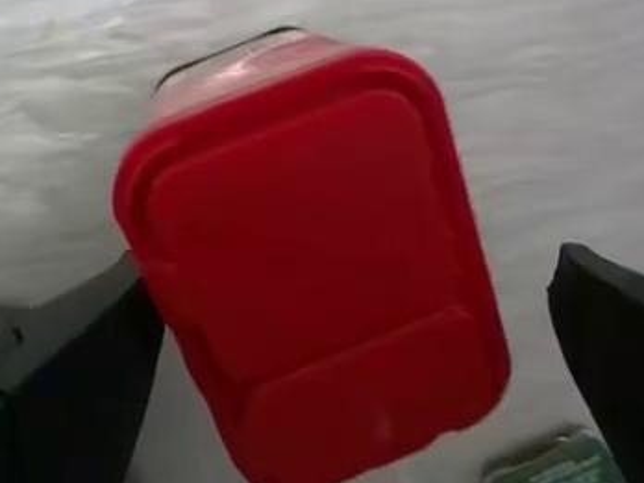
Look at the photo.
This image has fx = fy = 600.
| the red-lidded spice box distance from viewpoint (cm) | 9 |
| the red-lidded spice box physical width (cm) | 5 |
